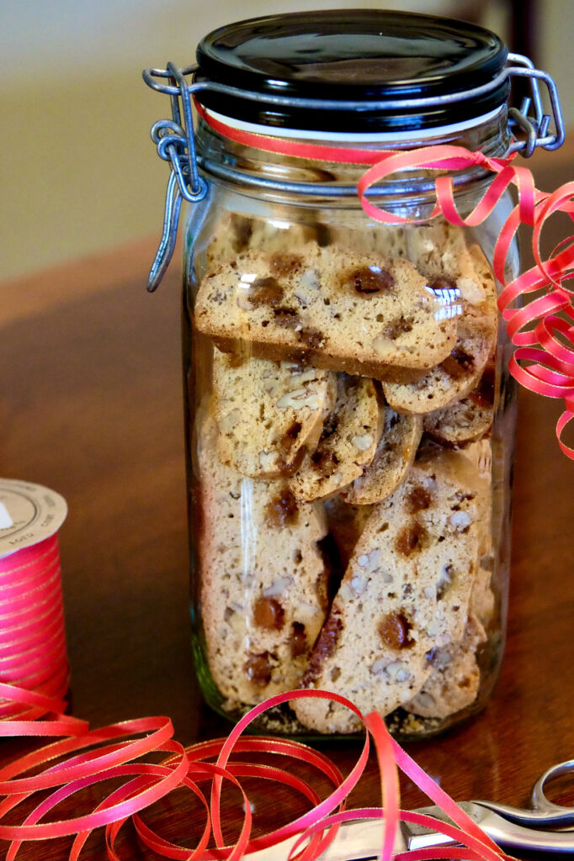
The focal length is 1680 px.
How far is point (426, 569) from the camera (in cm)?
53.8
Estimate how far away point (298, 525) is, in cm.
53.6
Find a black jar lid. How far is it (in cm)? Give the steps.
Position in the image: (353, 69)
Edge pixels: (200, 69), (502, 69)
Span in pixels = 502 − 200 = 302 px
Physical span ≈ 9.0 cm
Depth = focal length × physical span / span in pixels = 1680 × 9.0 / 302 = 50.1 cm
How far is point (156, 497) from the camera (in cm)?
68.2
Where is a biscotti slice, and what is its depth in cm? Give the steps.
Position in the image: (257, 579)
Edge pixels: (210, 419), (270, 693)
Span in pixels = √((270 − 210)² + (693 − 419)²) = 280 px
Physical span ≈ 9.2 cm
Depth = focal length × physical span / span in pixels = 1680 × 9.2 / 280 = 55.2 cm
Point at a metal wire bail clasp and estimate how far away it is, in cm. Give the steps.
Position in the image: (178, 157)
Edge pixels: (151, 290), (176, 66)
Span in pixels = √((176 − 151)² + (290 − 66)²) = 225 px
Physical span ≈ 7.0 cm
Depth = focal length × physical span / span in pixels = 1680 × 7.0 / 225 = 52.3 cm
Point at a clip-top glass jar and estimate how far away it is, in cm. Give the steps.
Position in the image: (344, 366)
Edge pixels: (333, 14), (354, 727)
Span in pixels = √((354 − 333)² + (727 − 14)²) = 713 px
Physical span ≈ 22.2 cm
Depth = focal length × physical span / span in pixels = 1680 × 22.2 / 713 = 52.3 cm
